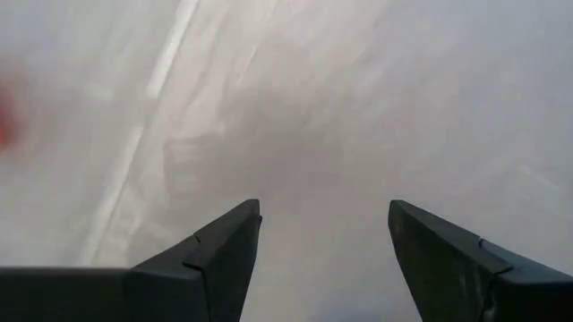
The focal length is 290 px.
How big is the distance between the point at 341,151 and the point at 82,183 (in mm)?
135

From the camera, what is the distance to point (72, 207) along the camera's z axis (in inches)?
5.74

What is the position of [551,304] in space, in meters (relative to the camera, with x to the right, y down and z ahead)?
(0.040, 0.021, 0.044)

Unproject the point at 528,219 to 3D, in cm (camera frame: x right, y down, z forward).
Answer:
(15.8, 3.7, 18.9)

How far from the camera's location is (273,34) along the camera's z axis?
0.476ft

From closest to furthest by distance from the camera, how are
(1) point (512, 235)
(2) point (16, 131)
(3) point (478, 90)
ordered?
1. (2) point (16, 131)
2. (3) point (478, 90)
3. (1) point (512, 235)

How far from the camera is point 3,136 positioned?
13.6 centimetres

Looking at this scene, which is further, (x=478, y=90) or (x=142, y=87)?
(x=478, y=90)

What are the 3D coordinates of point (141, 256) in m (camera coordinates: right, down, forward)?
(-0.080, 0.050, 0.156)

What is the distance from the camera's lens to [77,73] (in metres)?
0.136

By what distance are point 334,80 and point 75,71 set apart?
0.414ft

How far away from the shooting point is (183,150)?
14.9cm

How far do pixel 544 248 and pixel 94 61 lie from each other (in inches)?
11.53

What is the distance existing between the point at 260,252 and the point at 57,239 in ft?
0.344

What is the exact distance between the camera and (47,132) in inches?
5.44

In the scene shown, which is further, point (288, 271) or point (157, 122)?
point (288, 271)

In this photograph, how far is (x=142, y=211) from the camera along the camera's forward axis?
151mm

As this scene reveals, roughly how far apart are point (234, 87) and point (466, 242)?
0.120 meters

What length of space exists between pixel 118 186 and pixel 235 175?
0.060 m

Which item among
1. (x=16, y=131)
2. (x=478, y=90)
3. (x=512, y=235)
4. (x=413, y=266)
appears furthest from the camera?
(x=512, y=235)

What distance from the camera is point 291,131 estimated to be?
0.510 feet

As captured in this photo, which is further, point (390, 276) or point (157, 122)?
point (390, 276)

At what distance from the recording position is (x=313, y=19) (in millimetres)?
147
